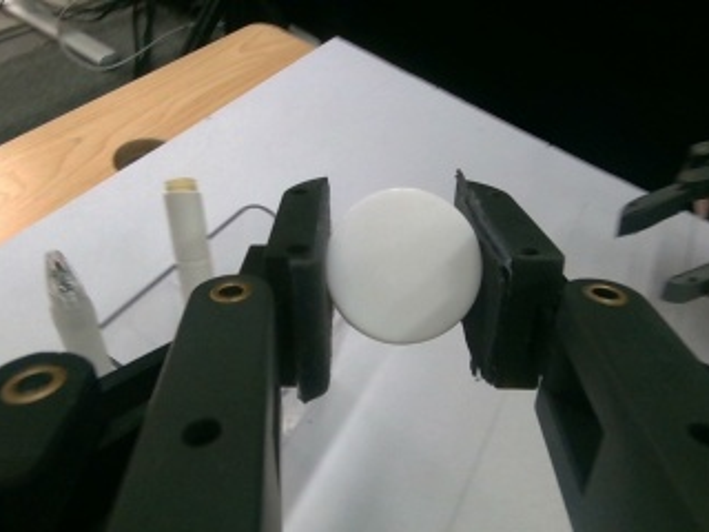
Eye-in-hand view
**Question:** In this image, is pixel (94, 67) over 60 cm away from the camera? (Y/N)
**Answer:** Y.

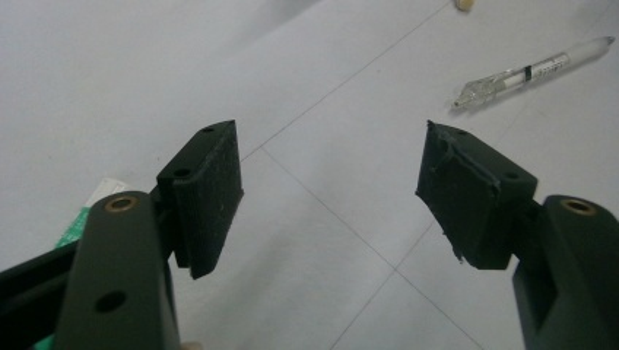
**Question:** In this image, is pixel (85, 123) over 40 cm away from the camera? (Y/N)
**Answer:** N.

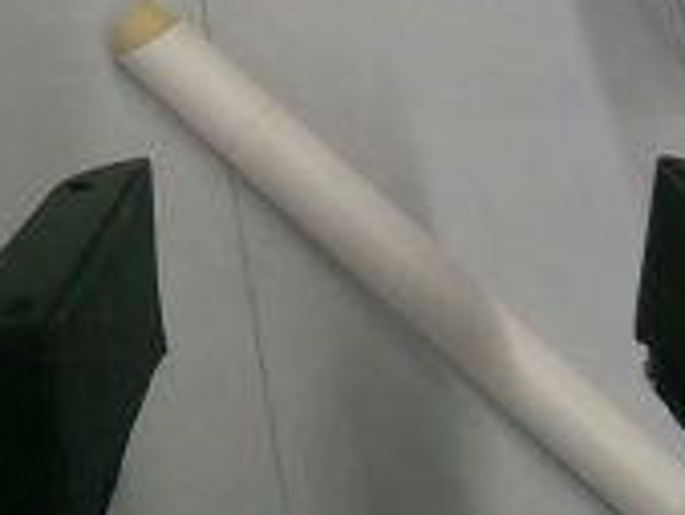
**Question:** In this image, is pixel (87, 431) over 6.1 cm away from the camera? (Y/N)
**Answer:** Y.

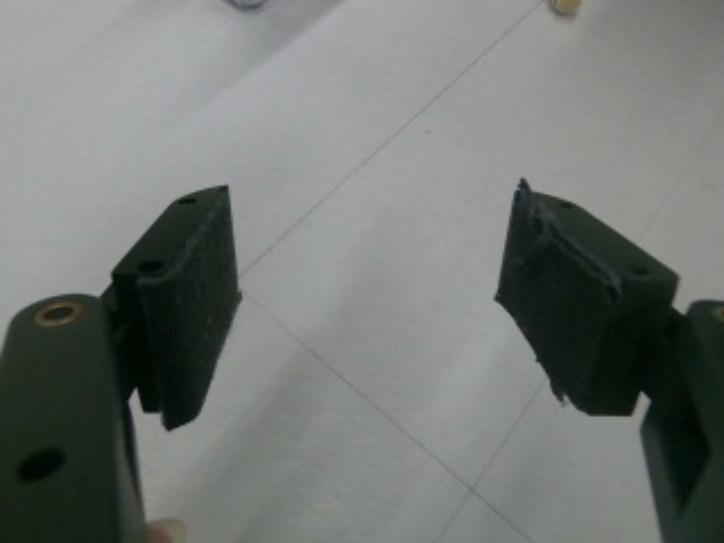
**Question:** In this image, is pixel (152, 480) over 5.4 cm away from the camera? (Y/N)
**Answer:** Y.

